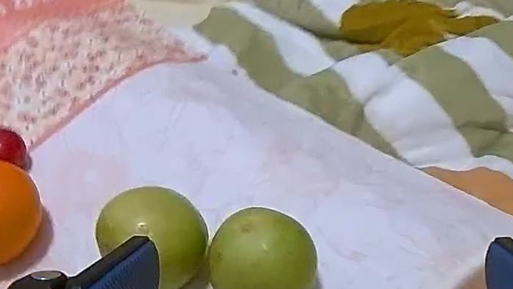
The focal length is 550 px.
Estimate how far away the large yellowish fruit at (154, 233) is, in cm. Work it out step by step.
True span ≈ 5.4 cm
Edges: (109, 201), (200, 266)
Span in pixels = √((200 − 109)² + (266 − 201)²) = 112 px
Distance from the camera = focal length × true span / span in pixels = 550 × 5.4 / 112 = 26.5 cm
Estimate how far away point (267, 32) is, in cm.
73.3
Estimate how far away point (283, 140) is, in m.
0.356
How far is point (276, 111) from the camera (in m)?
0.394
